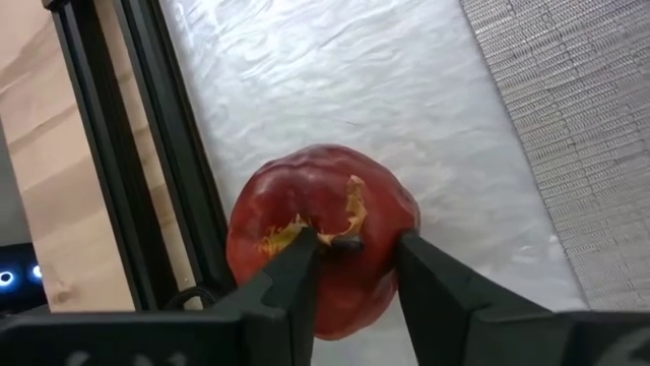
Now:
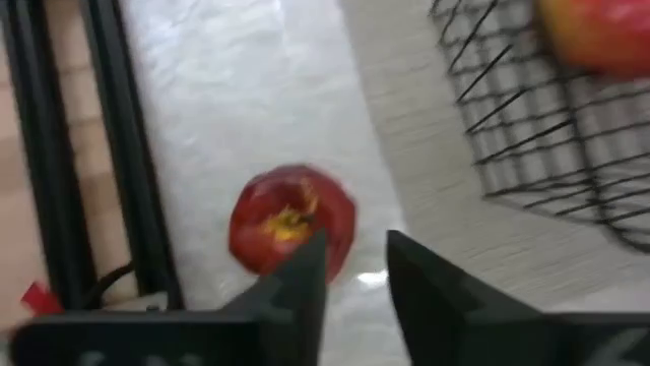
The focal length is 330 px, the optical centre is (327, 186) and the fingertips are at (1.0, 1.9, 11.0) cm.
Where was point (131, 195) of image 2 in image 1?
[185, 206]
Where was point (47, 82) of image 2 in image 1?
[106, 95]
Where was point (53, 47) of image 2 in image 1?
[107, 53]
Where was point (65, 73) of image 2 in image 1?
[123, 79]
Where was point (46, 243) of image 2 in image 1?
[124, 260]
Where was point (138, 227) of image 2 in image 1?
[198, 241]
